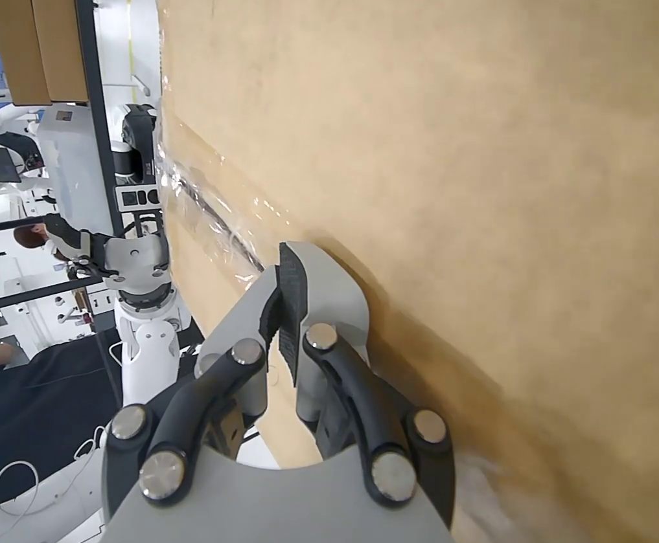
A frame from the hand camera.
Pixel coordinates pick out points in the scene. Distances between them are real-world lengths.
How much distance lies between point (1, 32) and point (150, 360), point to point?
Going straight from point (1, 32) to point (150, 360) covers 54.0 cm.
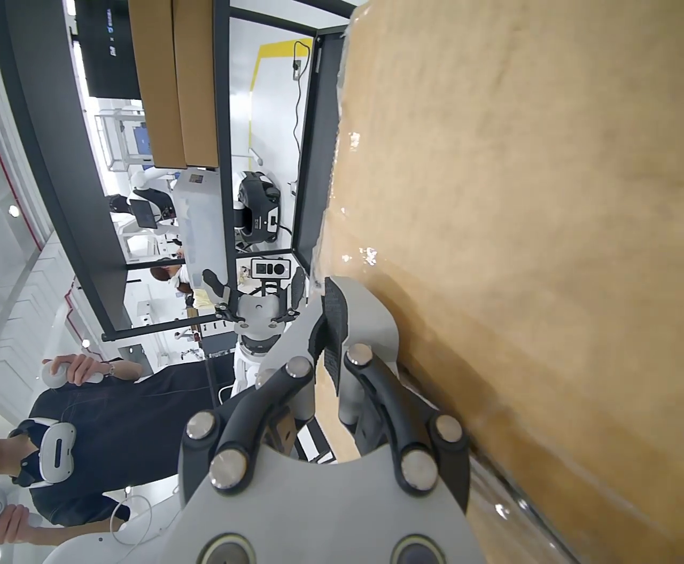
How much distance lies between point (443, 485) and point (348, 226), point to point?
Going straight from point (443, 485) to point (348, 226) covers 9.8 cm.
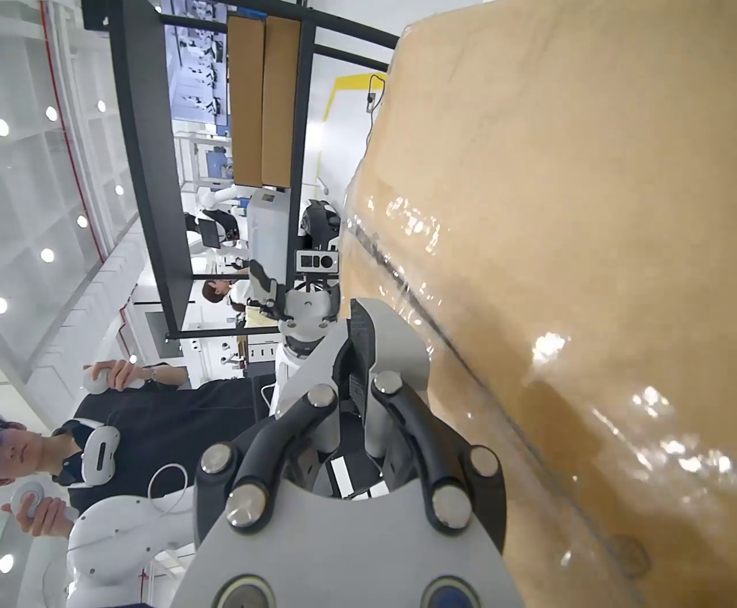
How much distance lies between point (587, 224) and point (69, 105), point to point?
Going straight from point (587, 224) to point (69, 105) covers 494.6 cm.
